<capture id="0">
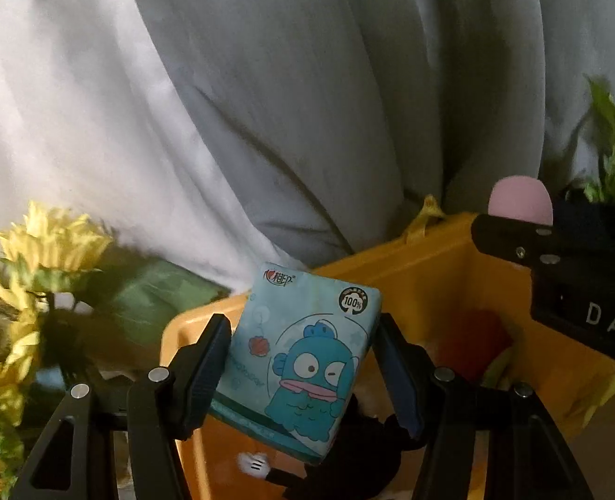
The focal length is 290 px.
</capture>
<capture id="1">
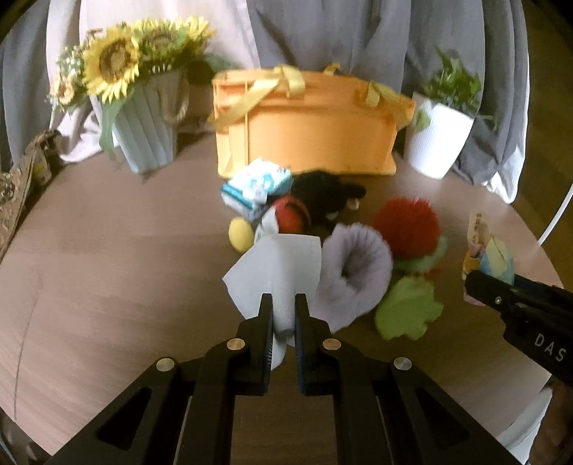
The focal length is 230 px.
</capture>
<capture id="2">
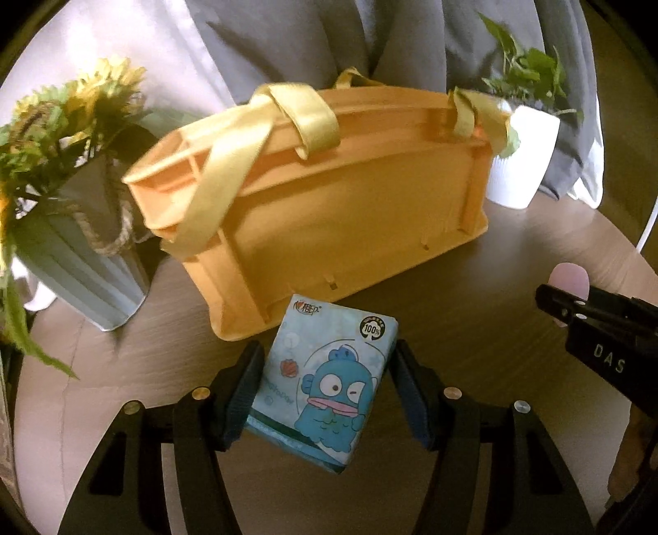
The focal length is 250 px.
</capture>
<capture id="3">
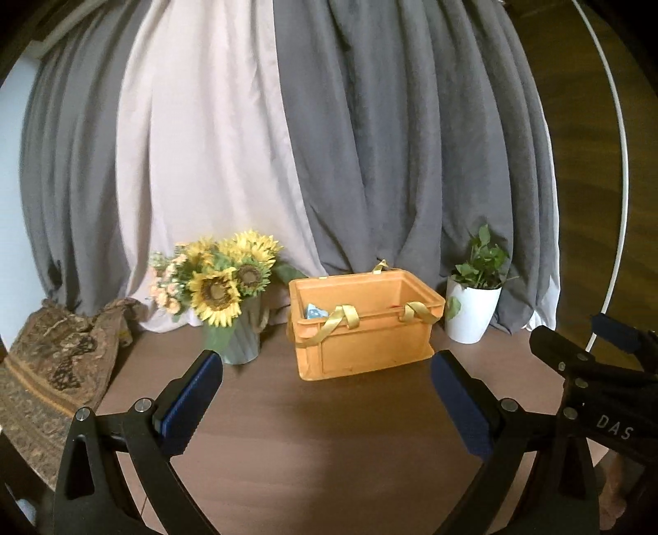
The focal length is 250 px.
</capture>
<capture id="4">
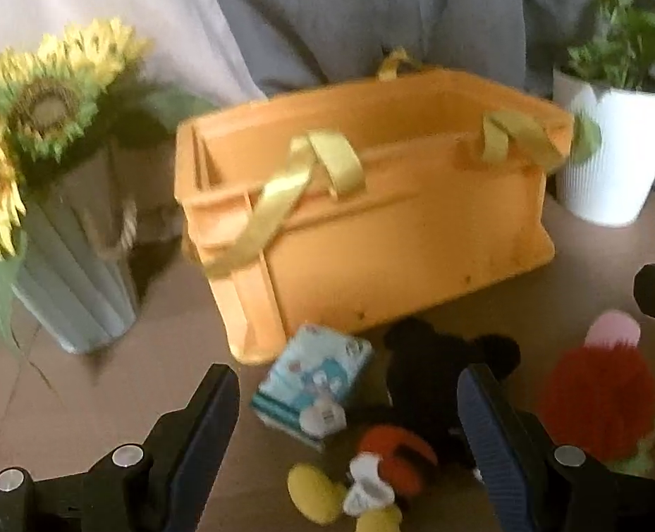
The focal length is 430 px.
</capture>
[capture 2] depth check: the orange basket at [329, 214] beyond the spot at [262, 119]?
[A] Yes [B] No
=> A
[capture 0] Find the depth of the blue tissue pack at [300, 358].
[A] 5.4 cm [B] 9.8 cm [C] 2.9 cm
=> B
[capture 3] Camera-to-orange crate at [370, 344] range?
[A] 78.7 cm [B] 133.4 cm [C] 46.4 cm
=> C
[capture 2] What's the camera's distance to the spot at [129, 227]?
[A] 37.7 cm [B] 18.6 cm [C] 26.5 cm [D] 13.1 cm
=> B
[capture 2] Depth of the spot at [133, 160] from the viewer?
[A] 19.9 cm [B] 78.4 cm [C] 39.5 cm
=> A
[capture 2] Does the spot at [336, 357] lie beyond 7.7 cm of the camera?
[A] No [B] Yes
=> B
